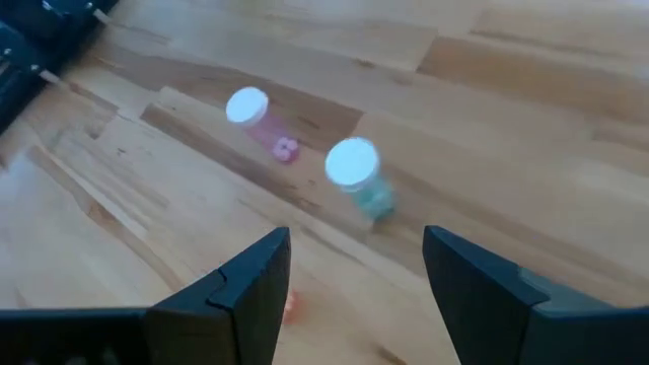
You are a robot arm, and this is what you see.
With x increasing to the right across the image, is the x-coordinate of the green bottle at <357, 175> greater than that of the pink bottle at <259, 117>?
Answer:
yes
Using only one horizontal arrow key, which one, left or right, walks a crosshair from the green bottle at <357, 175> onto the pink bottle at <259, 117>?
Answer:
left
